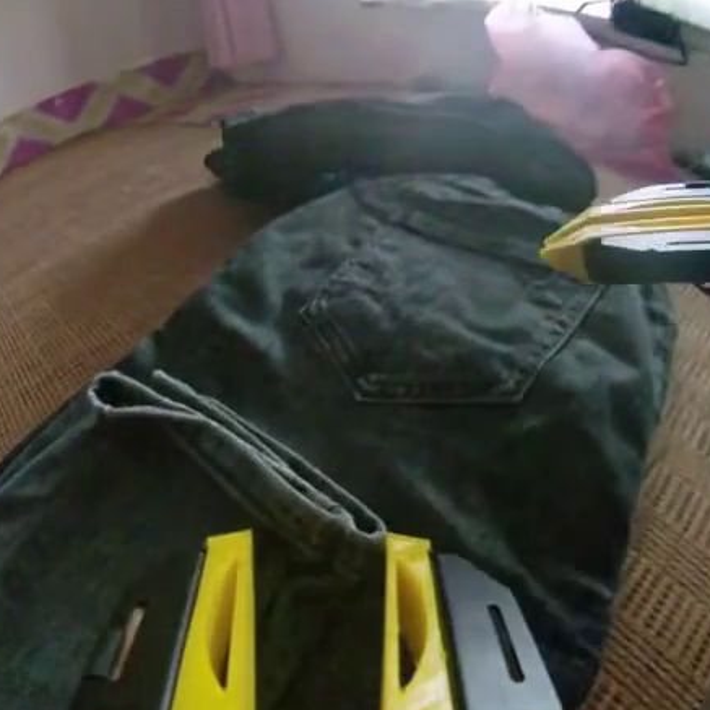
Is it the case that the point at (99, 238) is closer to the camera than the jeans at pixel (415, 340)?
No
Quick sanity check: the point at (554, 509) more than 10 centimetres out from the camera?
Yes
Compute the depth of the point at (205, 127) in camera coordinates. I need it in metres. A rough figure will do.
The point at (205, 127) sits about 1.05 metres away.
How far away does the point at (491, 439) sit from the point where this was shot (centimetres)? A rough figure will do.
Close to 21 centimetres.
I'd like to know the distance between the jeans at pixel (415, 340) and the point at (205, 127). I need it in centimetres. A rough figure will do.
It's about 103 centimetres.
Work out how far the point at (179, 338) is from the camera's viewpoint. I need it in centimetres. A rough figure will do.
Depth: 29 centimetres.
